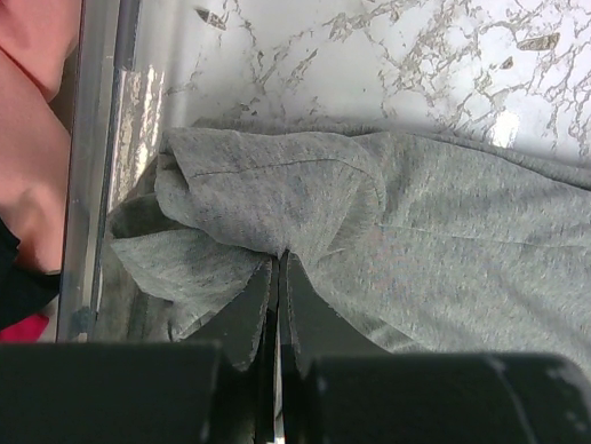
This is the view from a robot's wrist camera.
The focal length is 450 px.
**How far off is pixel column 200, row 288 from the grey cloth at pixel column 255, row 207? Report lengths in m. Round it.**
approximately 0.04 m

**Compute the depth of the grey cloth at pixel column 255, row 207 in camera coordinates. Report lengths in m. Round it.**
approximately 0.17 m

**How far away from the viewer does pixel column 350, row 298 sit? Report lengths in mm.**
approximately 269 mm

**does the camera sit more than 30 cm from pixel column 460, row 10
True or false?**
false

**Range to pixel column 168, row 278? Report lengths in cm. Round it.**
approximately 18 cm

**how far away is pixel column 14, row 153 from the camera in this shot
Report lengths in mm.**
approximately 170 mm

